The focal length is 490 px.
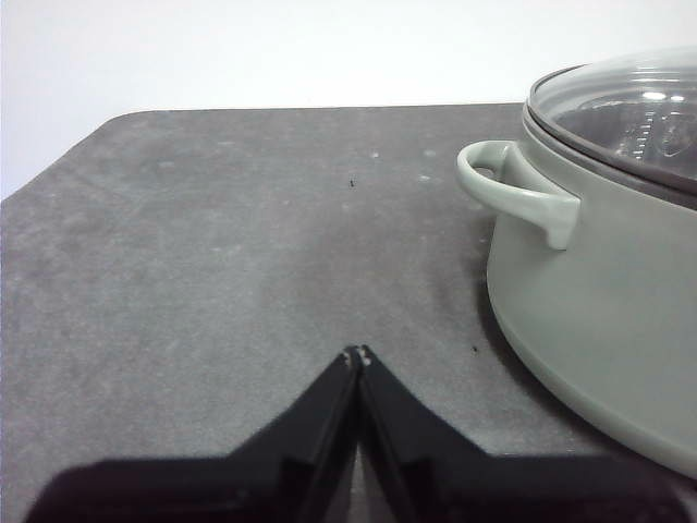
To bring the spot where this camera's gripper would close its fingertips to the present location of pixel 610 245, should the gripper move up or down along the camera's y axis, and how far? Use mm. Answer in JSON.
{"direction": "up", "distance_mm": 33}

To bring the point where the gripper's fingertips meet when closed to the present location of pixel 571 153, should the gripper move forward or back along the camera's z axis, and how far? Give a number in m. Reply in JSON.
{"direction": "forward", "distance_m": 0.070}

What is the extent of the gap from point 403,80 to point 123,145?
1.338 ft

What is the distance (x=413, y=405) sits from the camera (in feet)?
0.314

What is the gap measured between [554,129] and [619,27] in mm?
644

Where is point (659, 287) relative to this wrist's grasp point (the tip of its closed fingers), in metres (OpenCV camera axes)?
(0.113, -0.018, 0.053)

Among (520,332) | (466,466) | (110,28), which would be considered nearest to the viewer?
(466,466)

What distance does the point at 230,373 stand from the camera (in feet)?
0.965

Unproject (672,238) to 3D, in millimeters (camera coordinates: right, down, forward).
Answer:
(112, -9, 176)

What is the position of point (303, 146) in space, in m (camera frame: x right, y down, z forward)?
(-0.067, -0.145, 0.618)

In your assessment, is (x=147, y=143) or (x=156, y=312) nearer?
(x=156, y=312)

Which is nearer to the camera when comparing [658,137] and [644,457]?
[644,457]

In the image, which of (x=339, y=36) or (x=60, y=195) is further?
(x=339, y=36)

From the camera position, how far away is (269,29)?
708 millimetres

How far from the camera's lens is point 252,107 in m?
0.768

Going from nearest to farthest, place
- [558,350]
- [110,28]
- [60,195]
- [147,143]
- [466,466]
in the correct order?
[466,466] → [558,350] → [60,195] → [147,143] → [110,28]

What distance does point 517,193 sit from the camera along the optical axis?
209 mm

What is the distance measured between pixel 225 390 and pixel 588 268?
0.200m

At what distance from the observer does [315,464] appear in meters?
0.075

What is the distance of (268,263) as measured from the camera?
1.295 feet

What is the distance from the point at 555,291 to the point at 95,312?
297mm

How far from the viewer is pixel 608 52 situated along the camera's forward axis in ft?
2.410

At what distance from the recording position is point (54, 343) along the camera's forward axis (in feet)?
1.044

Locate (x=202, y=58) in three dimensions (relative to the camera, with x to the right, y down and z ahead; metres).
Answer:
(-0.226, -0.298, 0.726)

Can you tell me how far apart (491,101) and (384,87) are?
0.169 metres

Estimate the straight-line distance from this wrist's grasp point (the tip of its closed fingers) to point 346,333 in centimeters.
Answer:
19.1

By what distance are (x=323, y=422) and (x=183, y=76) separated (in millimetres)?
761
